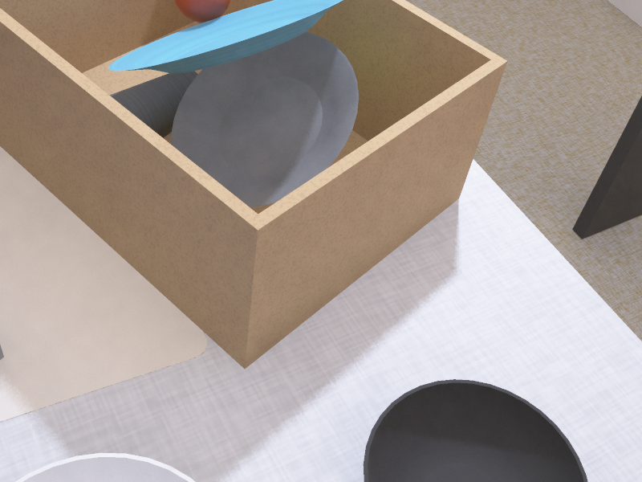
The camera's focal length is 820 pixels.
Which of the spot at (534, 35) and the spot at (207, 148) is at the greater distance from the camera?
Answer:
Probably the spot at (534, 35).
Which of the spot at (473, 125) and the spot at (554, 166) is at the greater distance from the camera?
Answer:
Probably the spot at (554, 166).
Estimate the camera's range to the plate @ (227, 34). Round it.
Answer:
I'd say 78 centimeters.
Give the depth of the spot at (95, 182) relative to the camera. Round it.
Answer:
The camera is 69 centimeters from the spot at (95, 182).
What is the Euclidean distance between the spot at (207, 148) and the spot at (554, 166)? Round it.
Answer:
Straight line: 175 centimeters.
